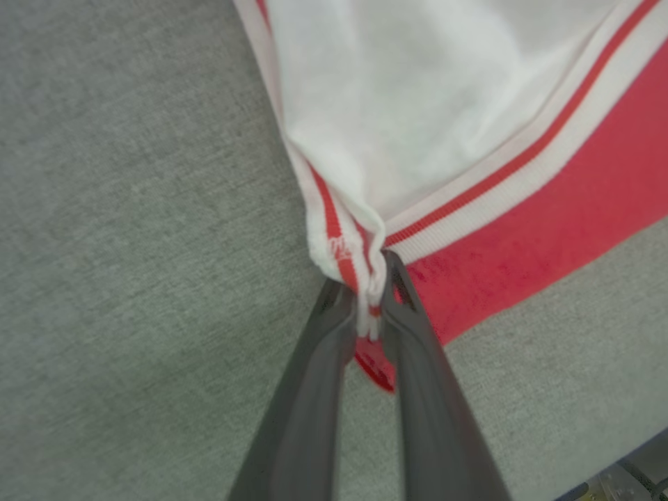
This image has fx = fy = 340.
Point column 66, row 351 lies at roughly 3.8 inches from the camera.
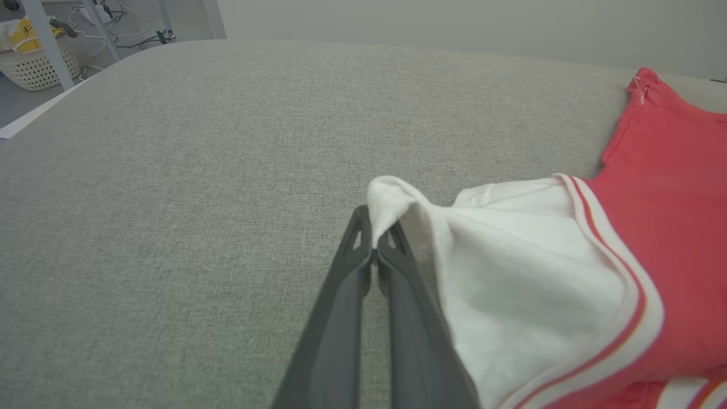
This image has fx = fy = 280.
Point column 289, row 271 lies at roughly 5.8 inches from the camera.
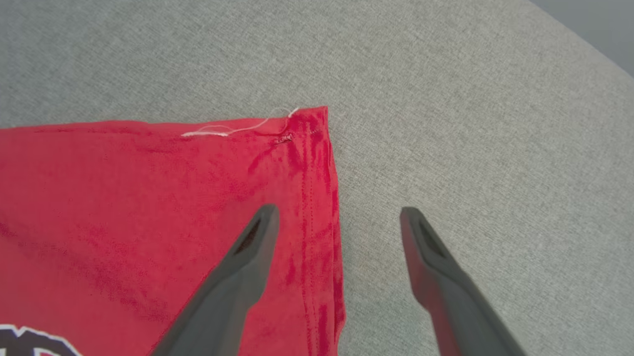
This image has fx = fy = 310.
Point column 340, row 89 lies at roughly 8.0 inches from the camera.
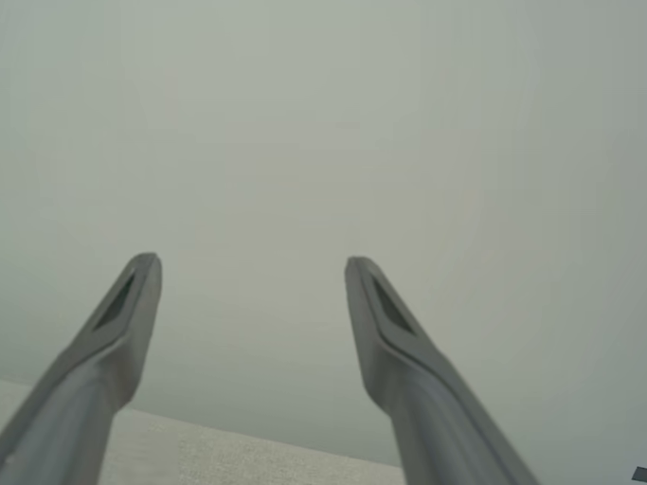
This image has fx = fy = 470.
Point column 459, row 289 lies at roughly 23.1 inches from the camera.
